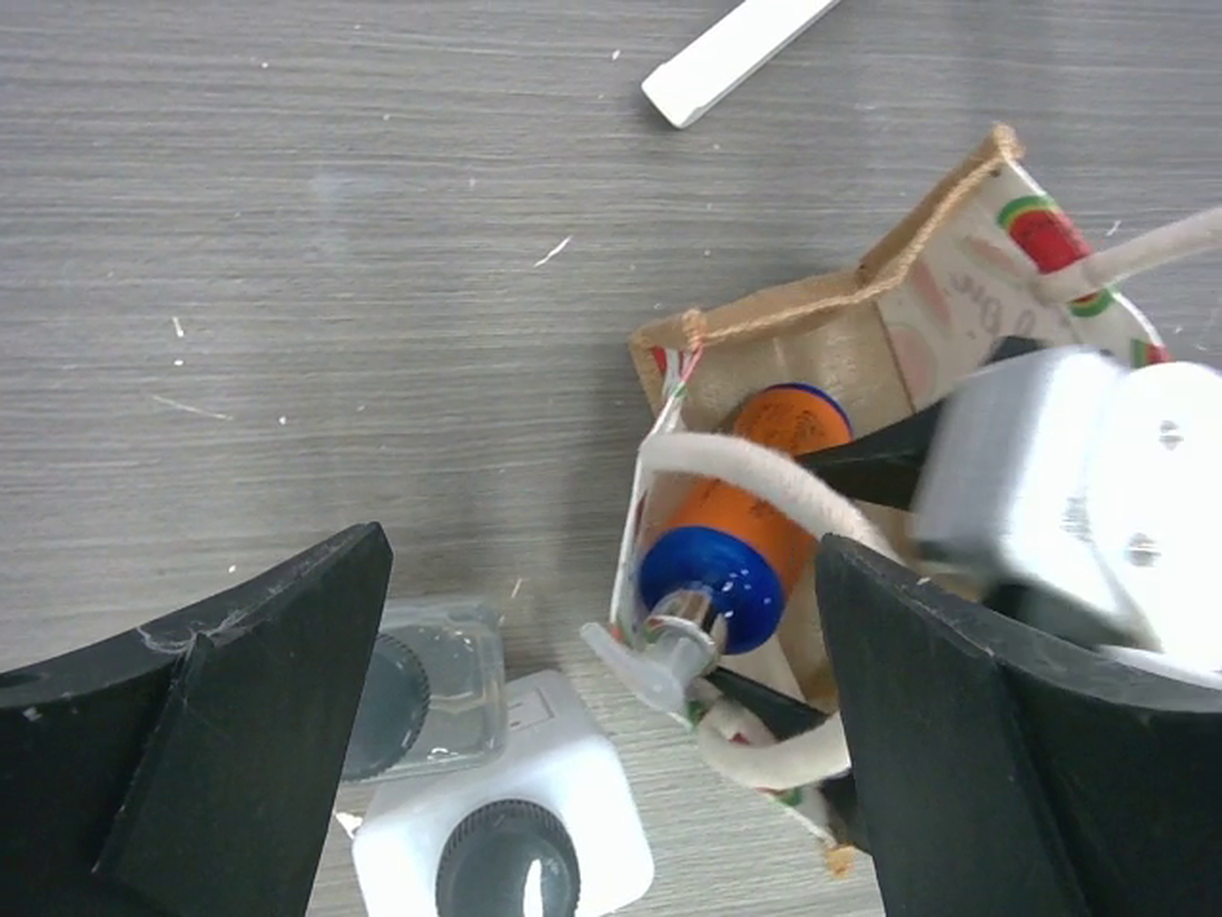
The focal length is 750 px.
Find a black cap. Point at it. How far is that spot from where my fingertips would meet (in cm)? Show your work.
Where the fingertips would meet: at (600, 547), depth ~ 14.9 cm
Black cap: at (489, 877), depth ~ 17.4 cm
Ahead = object depth - fingertip depth = 17.4 - 14.9 = 2.5 cm
Right of the fingertips ~ -2.6 cm
Down from the fingertips ~ 8.1 cm
Straight-line distance = sqrt(ahead**2 + right**2 + down**2) = sqrt(2.5**2 + (-2.6)**2 + 8.1**2) = 8.9 cm
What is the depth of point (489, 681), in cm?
20.2
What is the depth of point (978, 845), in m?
0.085
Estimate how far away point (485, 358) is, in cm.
37.8
